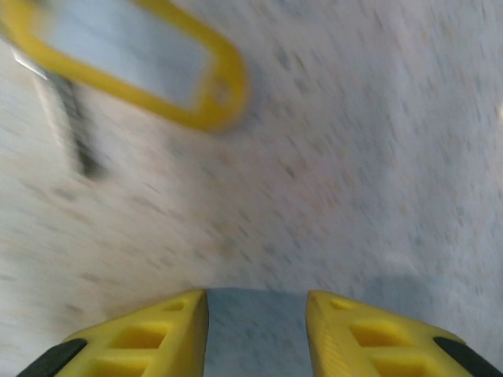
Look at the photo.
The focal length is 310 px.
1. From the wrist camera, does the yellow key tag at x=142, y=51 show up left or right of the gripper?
left
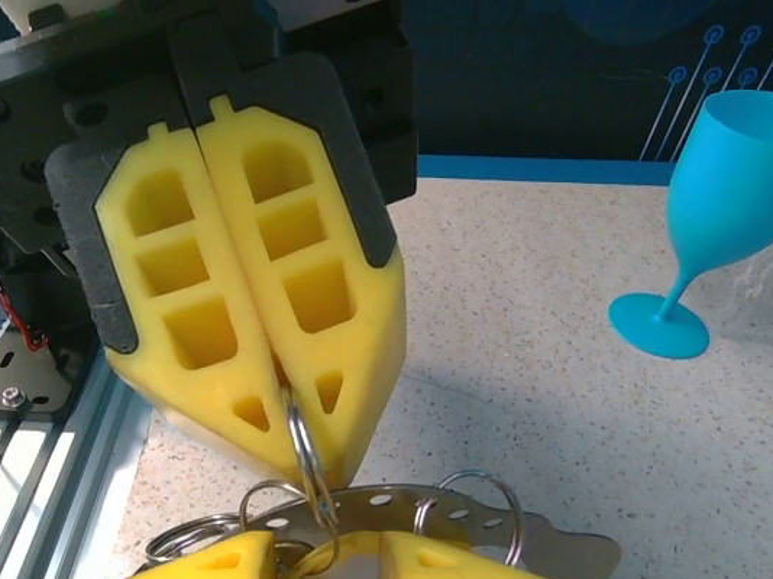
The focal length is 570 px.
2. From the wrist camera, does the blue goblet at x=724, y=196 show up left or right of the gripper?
right
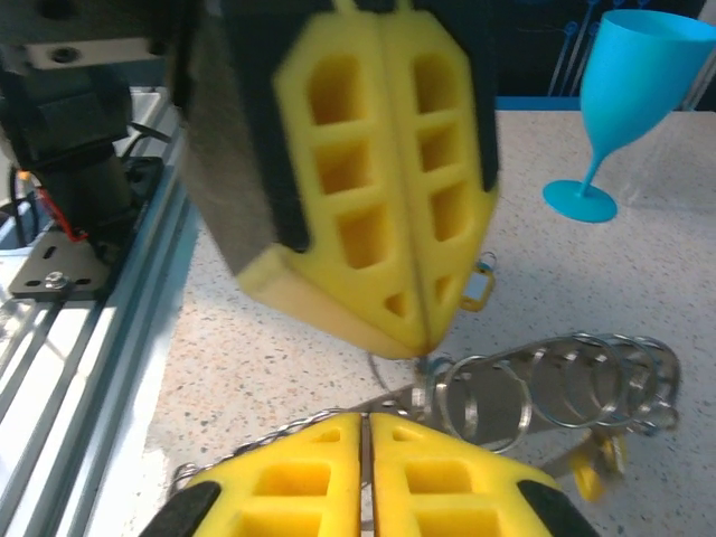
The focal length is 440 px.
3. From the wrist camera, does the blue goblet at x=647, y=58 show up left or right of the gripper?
right
